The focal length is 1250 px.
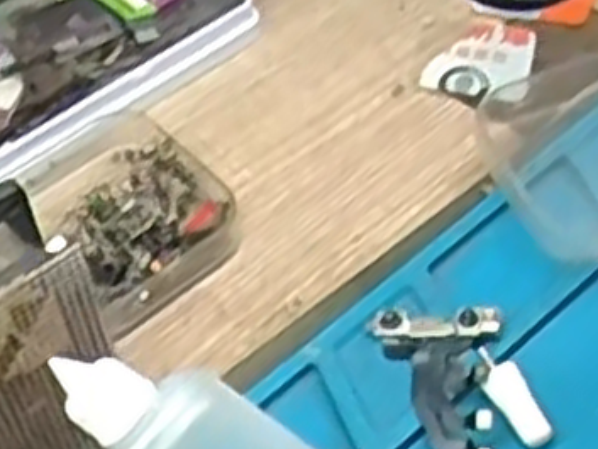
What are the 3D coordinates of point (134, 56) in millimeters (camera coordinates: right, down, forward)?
(-53, -54, 416)

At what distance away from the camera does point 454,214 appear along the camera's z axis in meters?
0.377

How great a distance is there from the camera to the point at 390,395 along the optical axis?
330mm

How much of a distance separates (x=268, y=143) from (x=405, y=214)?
0.053 m

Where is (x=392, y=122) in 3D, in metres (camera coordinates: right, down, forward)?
(0.030, -0.032, 0.402)

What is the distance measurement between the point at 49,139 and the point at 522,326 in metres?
0.156

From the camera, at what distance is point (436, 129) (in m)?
0.397

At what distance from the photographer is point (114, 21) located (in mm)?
426

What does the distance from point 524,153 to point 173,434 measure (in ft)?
0.572

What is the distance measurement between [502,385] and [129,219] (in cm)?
11.5

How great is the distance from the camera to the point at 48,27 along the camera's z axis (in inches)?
16.81

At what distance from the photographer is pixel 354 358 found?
0.337m

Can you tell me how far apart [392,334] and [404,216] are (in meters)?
0.049

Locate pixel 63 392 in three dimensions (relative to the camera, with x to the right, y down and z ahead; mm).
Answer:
(-50, 36, 270)

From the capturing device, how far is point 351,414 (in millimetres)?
328

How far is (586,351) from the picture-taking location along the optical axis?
33.3cm

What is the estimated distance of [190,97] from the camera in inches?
16.19
